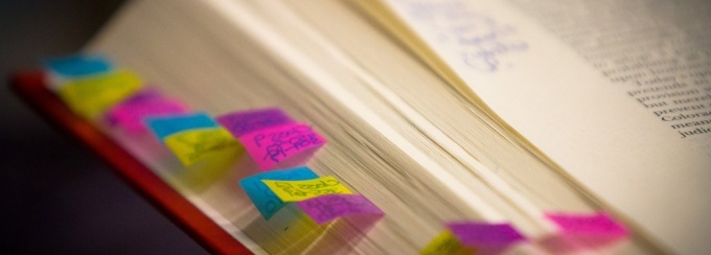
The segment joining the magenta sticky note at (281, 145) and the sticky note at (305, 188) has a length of 0.013 metres.
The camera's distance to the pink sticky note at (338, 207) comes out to 0.164 metres.
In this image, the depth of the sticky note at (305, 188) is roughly 0.167 metres.
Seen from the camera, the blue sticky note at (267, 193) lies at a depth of 0.166 metres.
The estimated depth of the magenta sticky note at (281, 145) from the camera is 0.177 metres.
